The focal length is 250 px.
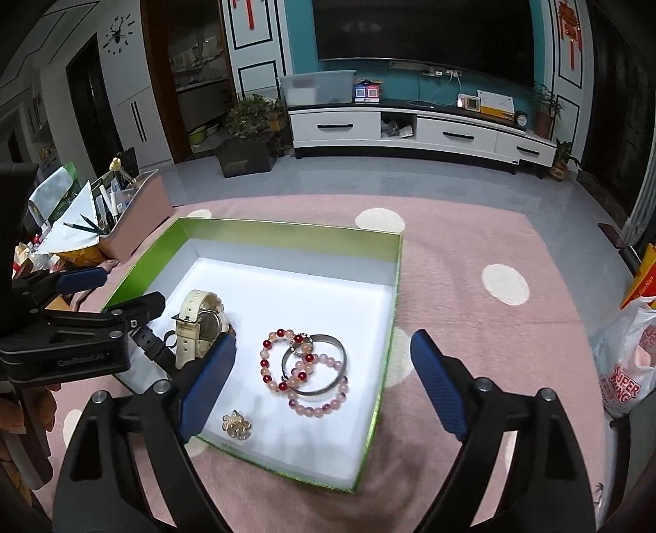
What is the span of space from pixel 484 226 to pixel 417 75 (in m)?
1.717

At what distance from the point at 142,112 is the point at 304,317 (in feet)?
9.497

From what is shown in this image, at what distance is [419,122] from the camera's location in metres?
1.360

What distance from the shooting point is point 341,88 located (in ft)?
4.342

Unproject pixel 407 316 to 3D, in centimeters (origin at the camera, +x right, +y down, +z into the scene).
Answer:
(8.5, 5.1, 24.4)

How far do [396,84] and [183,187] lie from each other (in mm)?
1795

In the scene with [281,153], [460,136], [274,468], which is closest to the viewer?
[274,468]

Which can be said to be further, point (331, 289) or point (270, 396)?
point (331, 289)

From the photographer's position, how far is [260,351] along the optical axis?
23.0cm

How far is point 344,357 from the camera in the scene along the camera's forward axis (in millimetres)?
206

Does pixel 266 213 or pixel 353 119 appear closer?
pixel 266 213

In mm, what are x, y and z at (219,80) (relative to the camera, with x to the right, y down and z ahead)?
(-1485, -2618, 2615)

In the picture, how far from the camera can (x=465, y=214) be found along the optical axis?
0.358 metres

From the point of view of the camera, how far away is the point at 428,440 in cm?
15.5

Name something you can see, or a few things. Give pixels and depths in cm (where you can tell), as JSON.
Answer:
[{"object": "silver bangle", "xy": [328, 340]}, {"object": "pink polka-dot cloth", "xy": [472, 287], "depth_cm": 25.9}, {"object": "box", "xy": [287, 232], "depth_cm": 25.6}, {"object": "plastic bag", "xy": [627, 369]}]

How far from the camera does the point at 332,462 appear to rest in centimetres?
15.1

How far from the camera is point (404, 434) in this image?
0.163 meters

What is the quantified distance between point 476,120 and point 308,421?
1.821m
